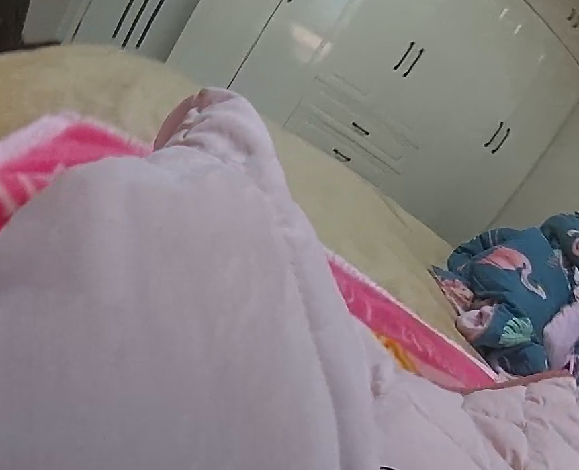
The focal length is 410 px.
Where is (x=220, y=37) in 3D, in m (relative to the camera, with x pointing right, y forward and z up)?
(-0.352, 2.187, 1.158)

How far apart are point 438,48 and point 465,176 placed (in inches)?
33.91

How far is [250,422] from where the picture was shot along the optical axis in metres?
0.061

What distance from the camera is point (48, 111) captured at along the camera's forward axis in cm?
53.8

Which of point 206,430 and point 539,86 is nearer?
point 206,430

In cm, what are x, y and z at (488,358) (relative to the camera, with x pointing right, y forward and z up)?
(45.7, 82.7, -25.4)

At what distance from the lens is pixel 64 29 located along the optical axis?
8.350ft

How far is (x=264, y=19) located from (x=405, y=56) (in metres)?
0.839

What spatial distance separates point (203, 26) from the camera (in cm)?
214.8

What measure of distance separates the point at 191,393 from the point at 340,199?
1.098 metres

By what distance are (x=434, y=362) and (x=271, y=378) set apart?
0.596 metres

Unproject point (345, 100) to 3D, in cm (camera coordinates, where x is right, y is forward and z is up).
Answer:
(35.2, 240.1, 81.5)

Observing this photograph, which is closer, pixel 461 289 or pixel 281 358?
pixel 281 358

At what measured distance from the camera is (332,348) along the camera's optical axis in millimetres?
82

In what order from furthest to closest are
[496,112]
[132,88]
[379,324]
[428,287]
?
[496,112]
[428,287]
[132,88]
[379,324]

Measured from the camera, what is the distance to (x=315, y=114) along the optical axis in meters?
2.433

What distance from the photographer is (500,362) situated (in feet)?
2.707

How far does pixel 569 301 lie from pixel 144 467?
1.224 metres

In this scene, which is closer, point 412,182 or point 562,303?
point 562,303

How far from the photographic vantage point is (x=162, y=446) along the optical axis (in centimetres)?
5.4

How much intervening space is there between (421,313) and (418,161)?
198.7 cm

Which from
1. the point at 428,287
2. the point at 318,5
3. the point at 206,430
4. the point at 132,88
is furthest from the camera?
the point at 318,5

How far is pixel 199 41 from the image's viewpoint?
7.181ft
